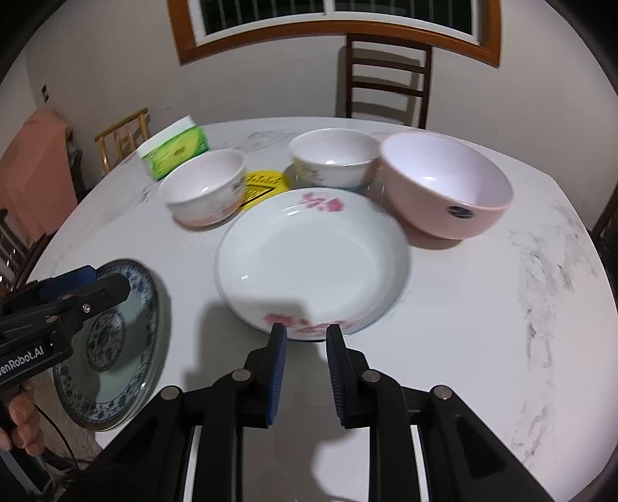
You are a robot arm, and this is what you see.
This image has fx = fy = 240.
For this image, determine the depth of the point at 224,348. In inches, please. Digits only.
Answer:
7.3
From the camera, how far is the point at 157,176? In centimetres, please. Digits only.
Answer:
37.7
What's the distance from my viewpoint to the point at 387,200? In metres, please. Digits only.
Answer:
0.280
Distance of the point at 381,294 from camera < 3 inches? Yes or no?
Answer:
no
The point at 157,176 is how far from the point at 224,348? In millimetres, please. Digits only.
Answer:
384
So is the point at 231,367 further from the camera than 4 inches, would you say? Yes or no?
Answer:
yes
